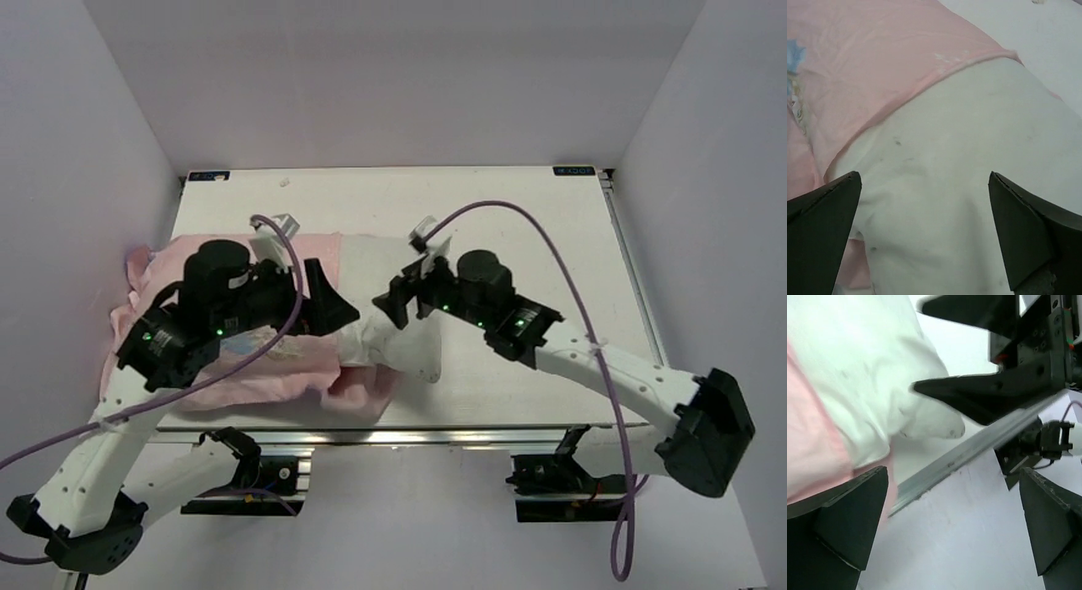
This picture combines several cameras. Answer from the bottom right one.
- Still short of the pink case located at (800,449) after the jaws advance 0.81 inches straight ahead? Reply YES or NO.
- YES
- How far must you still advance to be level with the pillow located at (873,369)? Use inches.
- 5.1 inches
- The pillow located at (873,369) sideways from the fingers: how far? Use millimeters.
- left: 84 millimeters
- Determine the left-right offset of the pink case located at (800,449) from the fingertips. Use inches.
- left: 5.5 inches
